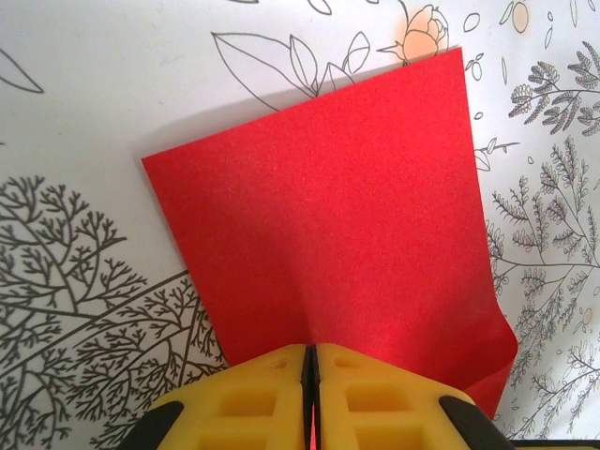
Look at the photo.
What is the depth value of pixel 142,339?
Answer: 7.3 cm
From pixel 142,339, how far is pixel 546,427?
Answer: 19.7 cm
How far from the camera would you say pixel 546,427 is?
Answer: 17.6 cm
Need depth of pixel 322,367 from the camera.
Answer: 7.5 cm
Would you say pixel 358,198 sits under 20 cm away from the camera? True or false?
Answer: true
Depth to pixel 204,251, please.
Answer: 7.6 cm
